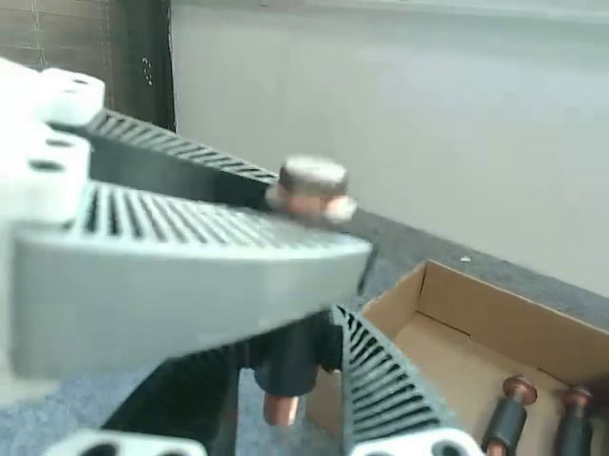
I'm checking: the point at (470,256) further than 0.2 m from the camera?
Yes
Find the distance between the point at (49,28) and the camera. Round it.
0.57 m
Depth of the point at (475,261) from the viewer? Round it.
0.46 m
